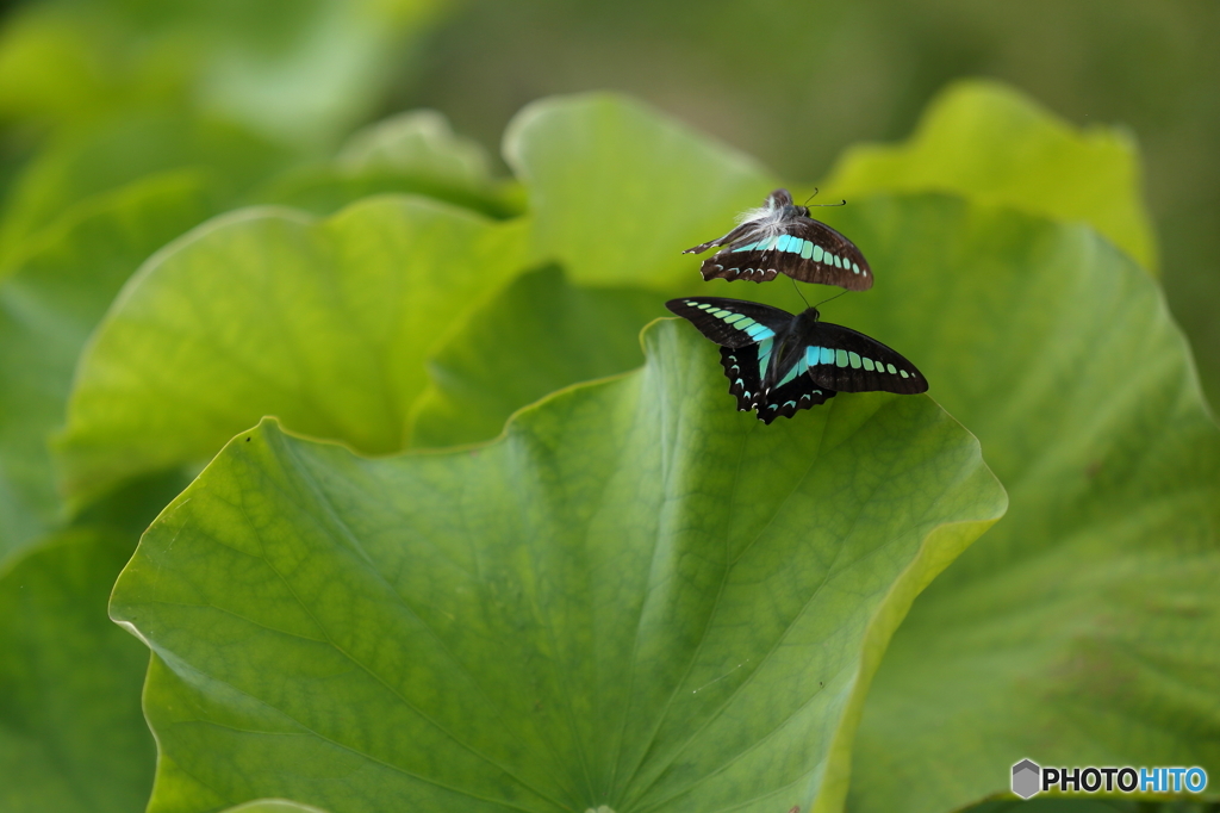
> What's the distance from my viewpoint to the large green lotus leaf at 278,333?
450 millimeters
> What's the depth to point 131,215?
512 millimeters
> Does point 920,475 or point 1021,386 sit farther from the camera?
Point 1021,386
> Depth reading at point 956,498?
333 millimeters
